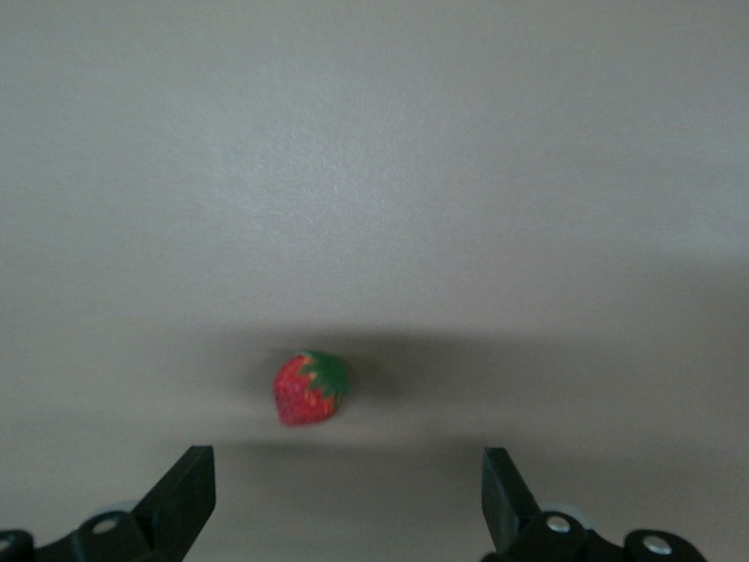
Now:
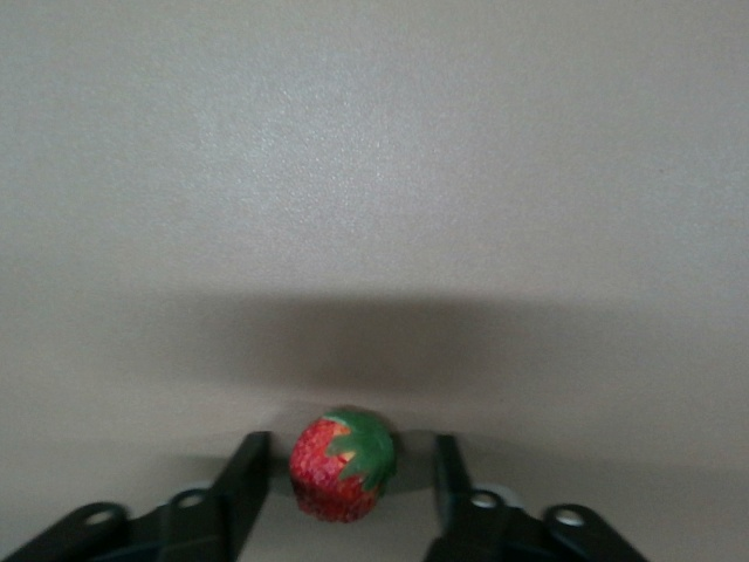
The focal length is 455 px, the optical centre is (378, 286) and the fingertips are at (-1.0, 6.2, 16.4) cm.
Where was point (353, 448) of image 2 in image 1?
[315, 372]
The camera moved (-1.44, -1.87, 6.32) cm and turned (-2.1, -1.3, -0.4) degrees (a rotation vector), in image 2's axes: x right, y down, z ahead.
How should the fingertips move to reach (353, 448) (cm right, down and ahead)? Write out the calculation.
Match in image 1: (315, 372)
Lens distortion: small
Without the rotation = (315, 372) rotated by (2.1, 1.3, 0.4) degrees = (325, 354)
Shift in y = 354 - 448 = -94 px
Pixels from centre = 354 - 286 = 68 px
Depth = (focal length * move down - pixels from centre * move ahead) / shift = (455 * (-1.87) - 68 * 6.32) / (-94) = (-850.85 - 429.76) / (-94) = -1280.61 / (-94) = 13.6 cm
Right of the camera = (x - centre x) * depth / focal length = (353 - 378) * 13.6 / 455 = -0.7 cm
Down from the camera = (y - centre y) * depth / focal length = (448 - 286) * 13.6 / 455 = 4.8 cm
Offset = (right, down, depth) - fingertips = (-0.7, 4.8, 13.6) - (-1.0, 6.2, 16.4) = (0.3, -1.4, -2.8) cm
Would closing now pinch that exact spot? maybe
